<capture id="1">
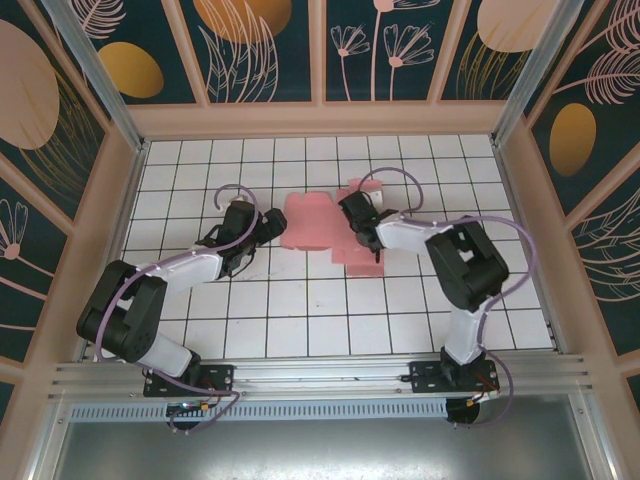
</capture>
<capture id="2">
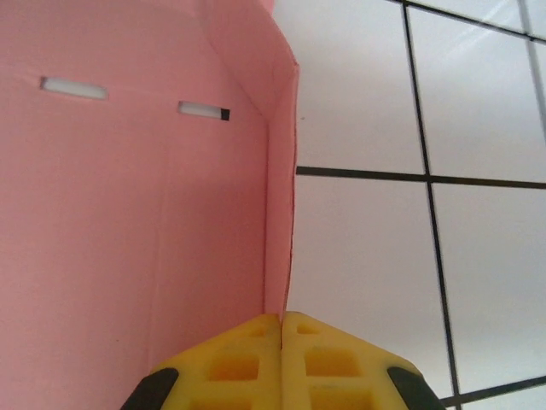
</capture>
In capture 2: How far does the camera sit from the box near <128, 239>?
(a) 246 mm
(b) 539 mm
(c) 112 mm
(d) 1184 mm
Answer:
(c)
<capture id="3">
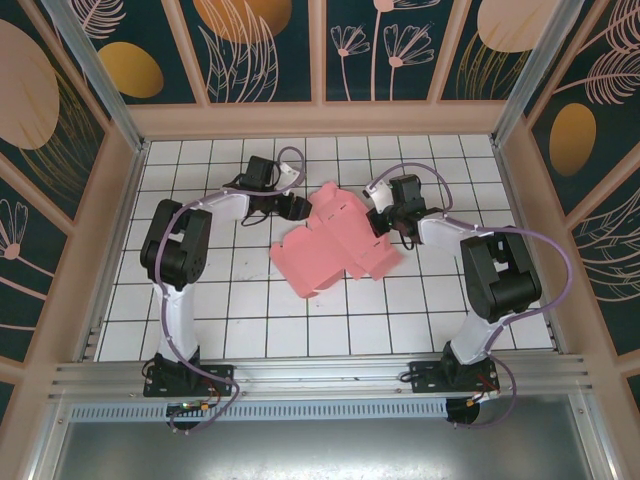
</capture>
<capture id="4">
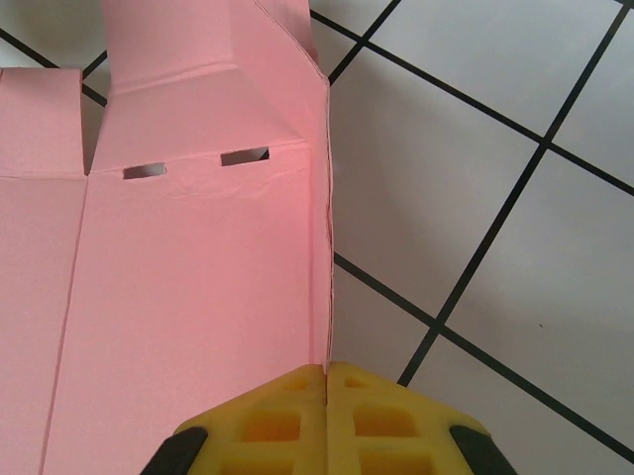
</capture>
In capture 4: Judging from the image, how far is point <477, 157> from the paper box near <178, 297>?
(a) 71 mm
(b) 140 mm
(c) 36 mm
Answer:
(b)
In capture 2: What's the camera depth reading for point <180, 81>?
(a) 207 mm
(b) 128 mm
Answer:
(b)
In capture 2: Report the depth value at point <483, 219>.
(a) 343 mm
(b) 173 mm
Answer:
(b)
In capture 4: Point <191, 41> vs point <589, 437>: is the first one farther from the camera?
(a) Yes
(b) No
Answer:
(a)
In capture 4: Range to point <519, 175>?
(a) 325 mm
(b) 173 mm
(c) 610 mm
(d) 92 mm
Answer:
(b)
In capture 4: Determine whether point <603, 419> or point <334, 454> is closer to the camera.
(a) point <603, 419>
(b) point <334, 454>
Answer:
(b)
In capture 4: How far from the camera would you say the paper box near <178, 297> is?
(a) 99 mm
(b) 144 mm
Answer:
(b)
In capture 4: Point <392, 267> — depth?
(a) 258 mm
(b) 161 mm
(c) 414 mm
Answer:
(b)
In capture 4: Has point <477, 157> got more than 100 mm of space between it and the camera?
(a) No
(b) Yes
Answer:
(b)
